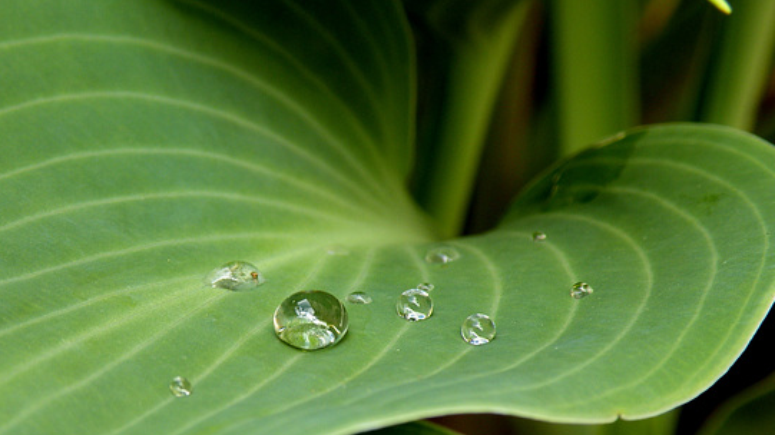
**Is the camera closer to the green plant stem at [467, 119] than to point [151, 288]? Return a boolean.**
false

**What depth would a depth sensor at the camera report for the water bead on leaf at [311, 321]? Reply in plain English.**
Its depth is about 113 millimetres.

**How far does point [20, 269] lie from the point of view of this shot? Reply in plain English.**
Roughly 115 millimetres from the viewpoint.

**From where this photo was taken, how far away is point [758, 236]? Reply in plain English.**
Looks like 116 millimetres.

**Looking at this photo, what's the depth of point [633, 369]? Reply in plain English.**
The depth is 105 millimetres.

